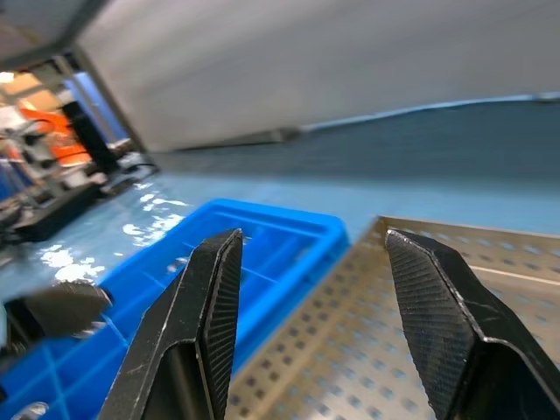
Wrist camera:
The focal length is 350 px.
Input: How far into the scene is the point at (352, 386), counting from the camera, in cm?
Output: 22 centimeters
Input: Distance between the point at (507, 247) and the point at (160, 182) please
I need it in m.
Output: 0.76 meters
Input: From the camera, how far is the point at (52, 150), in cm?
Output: 111 centimeters
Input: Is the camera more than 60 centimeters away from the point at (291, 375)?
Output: No
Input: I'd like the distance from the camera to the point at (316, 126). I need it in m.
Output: 0.72 meters
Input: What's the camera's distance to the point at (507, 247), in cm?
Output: 23 centimeters
